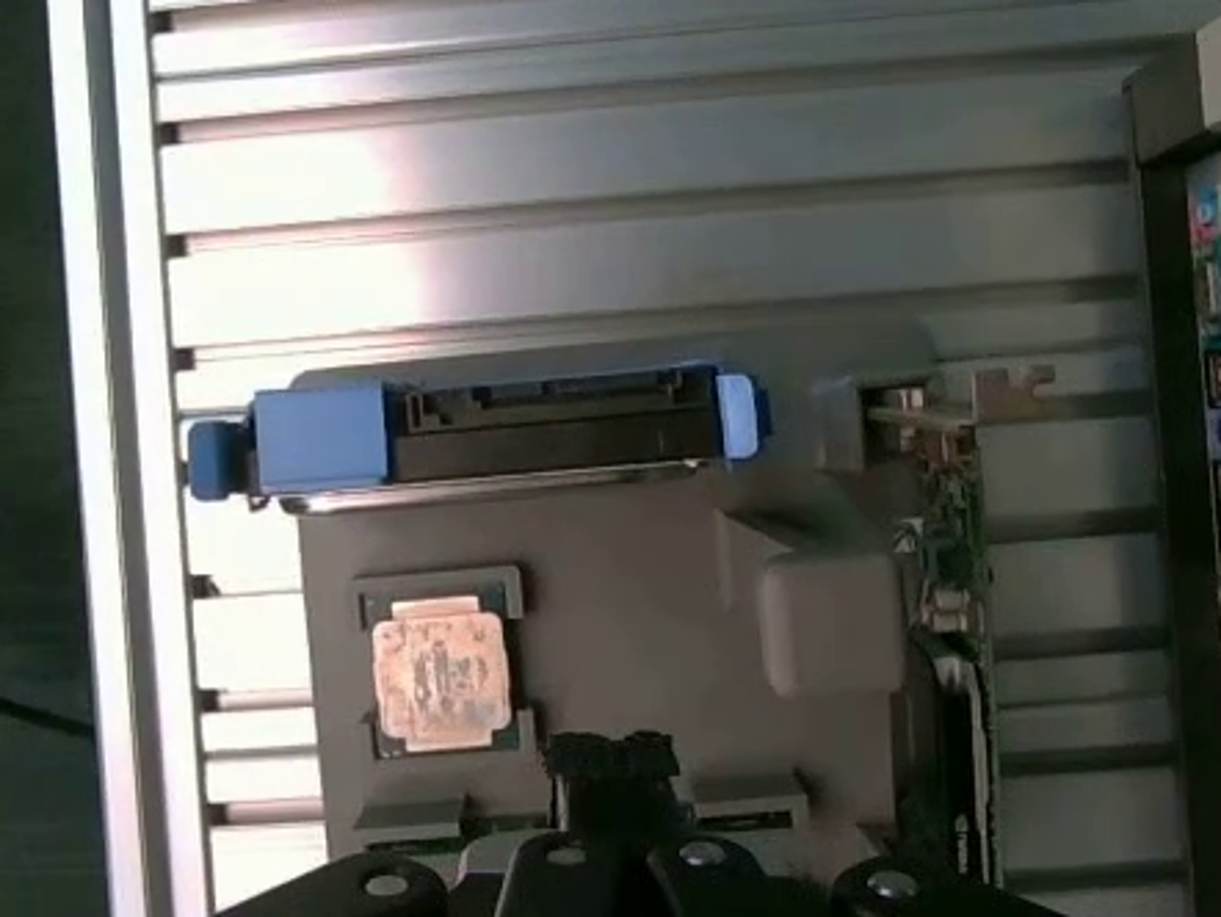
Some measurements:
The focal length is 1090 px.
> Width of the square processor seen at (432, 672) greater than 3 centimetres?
Yes
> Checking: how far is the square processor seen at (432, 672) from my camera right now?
That's 353 millimetres.
